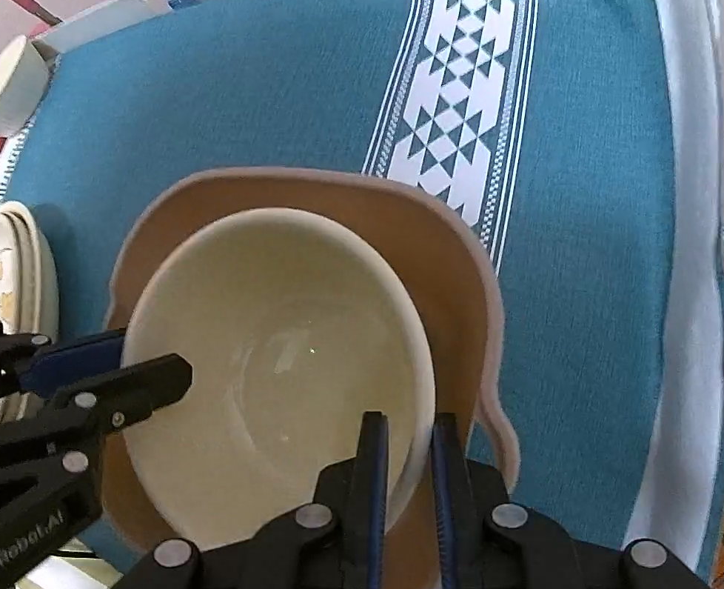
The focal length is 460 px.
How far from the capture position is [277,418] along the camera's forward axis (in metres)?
0.146

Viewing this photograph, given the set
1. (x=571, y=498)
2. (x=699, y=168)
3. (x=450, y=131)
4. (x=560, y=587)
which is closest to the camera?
(x=560, y=587)

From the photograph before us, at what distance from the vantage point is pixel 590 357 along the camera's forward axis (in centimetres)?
14.5

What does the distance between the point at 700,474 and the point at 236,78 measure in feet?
0.887

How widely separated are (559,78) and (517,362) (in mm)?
123

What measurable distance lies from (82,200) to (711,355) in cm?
33.4

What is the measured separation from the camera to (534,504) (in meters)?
0.141

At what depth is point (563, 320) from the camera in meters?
0.151

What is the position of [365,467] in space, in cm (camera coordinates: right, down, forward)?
(0.0, 3.4, 8.6)

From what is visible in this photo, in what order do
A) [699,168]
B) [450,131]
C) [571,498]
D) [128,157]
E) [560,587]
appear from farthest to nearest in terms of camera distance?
[128,157], [450,131], [571,498], [699,168], [560,587]

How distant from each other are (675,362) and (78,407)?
174 mm

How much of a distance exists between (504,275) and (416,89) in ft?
0.306

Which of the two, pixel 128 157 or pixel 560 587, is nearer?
pixel 560 587

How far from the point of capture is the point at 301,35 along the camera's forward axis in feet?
0.701

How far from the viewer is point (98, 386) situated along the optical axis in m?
0.103

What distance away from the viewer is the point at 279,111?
0.686ft

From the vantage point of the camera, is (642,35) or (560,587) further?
(642,35)

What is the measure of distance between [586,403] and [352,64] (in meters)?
0.181

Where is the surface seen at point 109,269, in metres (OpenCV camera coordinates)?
(-0.145, -0.015, 0.233)

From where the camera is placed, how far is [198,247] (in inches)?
4.82

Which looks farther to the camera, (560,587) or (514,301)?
(514,301)

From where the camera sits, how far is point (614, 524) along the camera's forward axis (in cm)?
12.9

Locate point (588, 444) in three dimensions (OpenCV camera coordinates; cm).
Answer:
(7.9, 5.3, 13.9)
